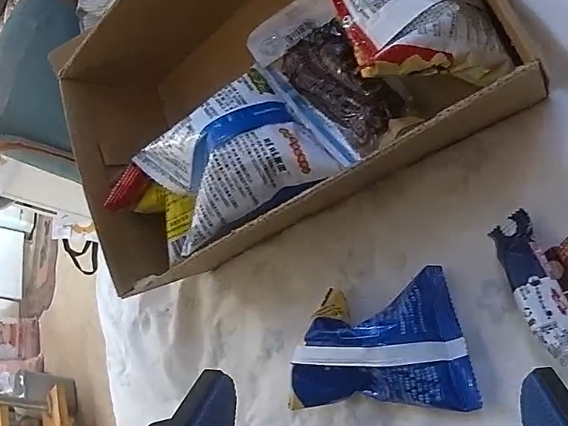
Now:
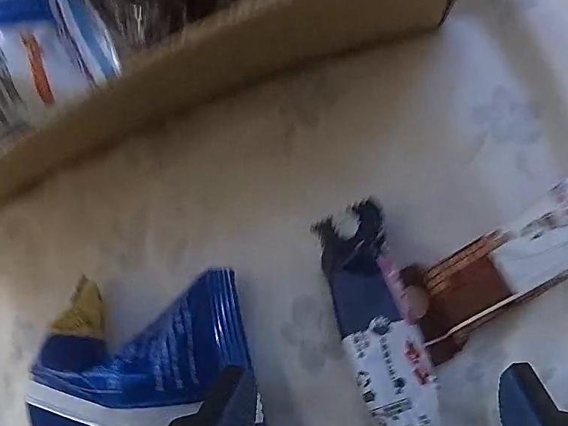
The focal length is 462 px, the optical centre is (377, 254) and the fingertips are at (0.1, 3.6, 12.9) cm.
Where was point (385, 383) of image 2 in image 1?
[540, 313]
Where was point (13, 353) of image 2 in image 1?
[261, 356]
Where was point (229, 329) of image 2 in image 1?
[444, 300]
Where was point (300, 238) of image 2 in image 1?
[481, 241]
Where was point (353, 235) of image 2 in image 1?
[513, 233]
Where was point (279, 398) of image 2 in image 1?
[477, 345]
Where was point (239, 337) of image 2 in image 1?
[449, 306]
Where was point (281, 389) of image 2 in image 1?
[478, 338]
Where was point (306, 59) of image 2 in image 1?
[468, 134]
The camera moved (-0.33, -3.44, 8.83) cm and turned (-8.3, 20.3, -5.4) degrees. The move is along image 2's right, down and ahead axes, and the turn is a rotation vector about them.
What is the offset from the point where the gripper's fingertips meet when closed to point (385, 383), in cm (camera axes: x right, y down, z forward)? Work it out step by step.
In image 1: (540, 313)
Lens distortion: small
Without the rotation = (540, 313) rotated by (8.3, -20.3, 5.4) degrees = (367, 250)
Disparity in y = 250 - 383 = -133 px
Pixels from centre = 250 - 254 = -4 px
Depth = (focal length * move down - pixels from centre * move ahead) / disparity = (462 * (-3.44) - (-4) * 8.83) / (-133) = (-1589.28 - (-35.32)) / (-133) = -1553.96 / (-133) = 11.7 cm
Right of the camera = (x - centre x) * depth / focal length = (385 - 377) * 11.7 / 462 = 0.2 cm
Down from the camera = (y - centre y) * depth / focal length = (383 - 254) * 11.7 / 462 = 3.3 cm
Offset = (right, down, depth) - fingertips = (0.2, 3.3, 11.7) - (0.1, 3.6, 12.9) = (0.1, -0.3, -1.2) cm
Would closing now pinch that exact spot? yes
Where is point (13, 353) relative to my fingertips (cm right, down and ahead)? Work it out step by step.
In image 1: (261, 356)
Lens distortion: too large to triangulate
Estimated depth ~ 17.3 cm
Right of the camera ~ -18.1 cm
Down from the camera ~ 4.9 cm
Offset = (right, down, depth) - fingertips = (-18.1, 4.9, 17.3) - (0.1, 3.6, 12.9) = (-18.2, 1.3, 4.4) cm
Would closing now pinch that exact spot? no
